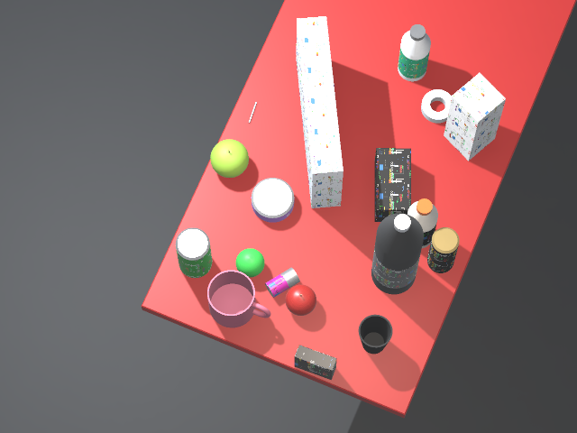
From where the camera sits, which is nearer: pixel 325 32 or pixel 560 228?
pixel 325 32

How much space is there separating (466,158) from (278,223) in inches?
15.83

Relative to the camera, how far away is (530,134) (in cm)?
479.9

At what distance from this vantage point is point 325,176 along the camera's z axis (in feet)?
11.92

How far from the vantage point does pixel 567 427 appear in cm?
455.4

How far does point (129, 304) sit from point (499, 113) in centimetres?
130.5

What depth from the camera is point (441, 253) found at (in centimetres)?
363.6

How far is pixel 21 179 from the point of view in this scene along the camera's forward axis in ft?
15.62

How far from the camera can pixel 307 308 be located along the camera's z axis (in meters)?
3.69

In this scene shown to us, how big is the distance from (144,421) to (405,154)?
1156mm

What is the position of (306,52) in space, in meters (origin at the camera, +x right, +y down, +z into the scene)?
(0.034, -0.317, 3.695)

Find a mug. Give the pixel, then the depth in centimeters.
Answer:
(233, 299), 373.6 centimeters

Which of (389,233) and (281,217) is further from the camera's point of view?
(281,217)

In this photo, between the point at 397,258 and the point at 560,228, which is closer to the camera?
the point at 397,258

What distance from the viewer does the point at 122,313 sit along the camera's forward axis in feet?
15.24

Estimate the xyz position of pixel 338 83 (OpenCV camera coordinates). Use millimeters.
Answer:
(102, -271, 3891)

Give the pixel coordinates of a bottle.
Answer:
(397, 253)

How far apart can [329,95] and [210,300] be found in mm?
464

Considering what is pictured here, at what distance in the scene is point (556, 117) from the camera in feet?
15.79
